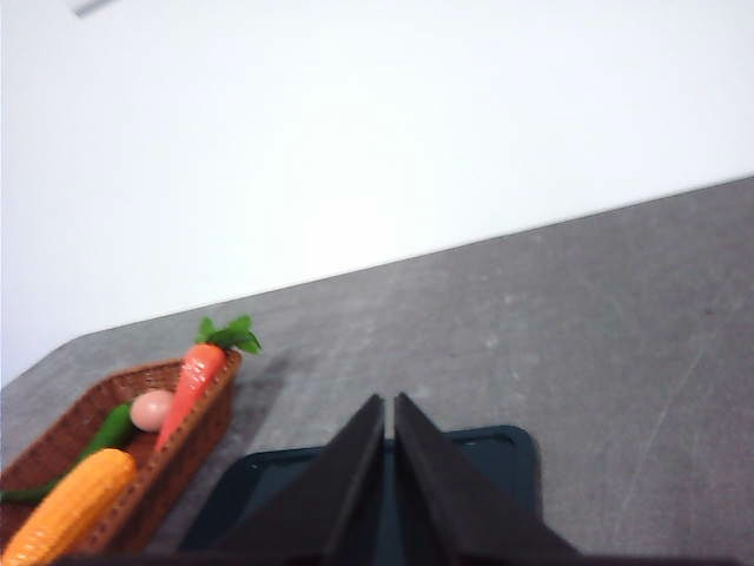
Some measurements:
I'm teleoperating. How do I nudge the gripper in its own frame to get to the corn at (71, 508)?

left: 25.2 cm / down: 25.0 cm / forward: 22.6 cm

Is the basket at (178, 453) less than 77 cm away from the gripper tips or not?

yes

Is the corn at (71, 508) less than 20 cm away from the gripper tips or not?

no

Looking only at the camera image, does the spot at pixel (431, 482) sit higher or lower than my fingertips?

lower

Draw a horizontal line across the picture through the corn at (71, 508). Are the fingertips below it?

no

